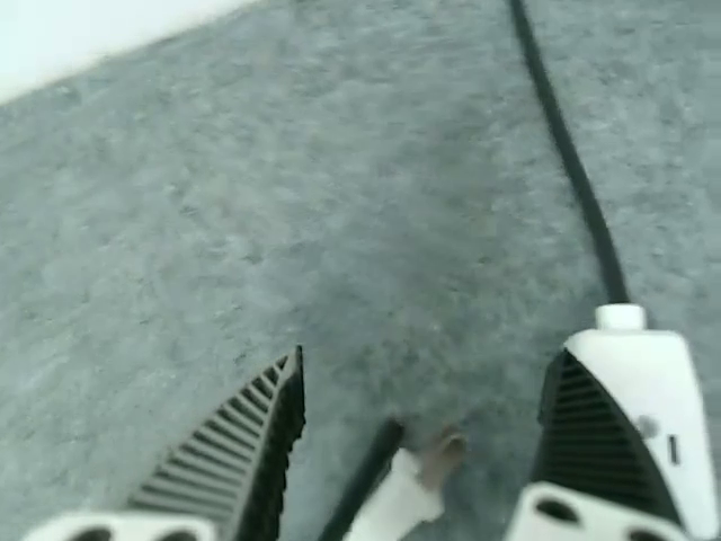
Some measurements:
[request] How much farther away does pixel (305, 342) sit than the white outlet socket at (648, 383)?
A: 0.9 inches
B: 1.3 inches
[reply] B
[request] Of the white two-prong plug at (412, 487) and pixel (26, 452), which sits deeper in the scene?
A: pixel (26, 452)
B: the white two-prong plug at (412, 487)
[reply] A
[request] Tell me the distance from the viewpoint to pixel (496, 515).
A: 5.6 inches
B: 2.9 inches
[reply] A
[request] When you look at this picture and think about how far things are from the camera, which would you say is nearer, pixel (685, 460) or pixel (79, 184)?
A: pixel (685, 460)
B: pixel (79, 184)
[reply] A
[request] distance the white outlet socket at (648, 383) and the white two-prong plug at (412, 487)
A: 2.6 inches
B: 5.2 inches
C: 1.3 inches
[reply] A
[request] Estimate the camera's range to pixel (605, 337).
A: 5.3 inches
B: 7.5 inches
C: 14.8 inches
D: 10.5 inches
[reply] A
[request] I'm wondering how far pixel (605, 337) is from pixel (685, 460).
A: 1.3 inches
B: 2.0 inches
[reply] A
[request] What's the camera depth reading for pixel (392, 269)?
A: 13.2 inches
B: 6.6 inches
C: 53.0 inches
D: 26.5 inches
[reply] B
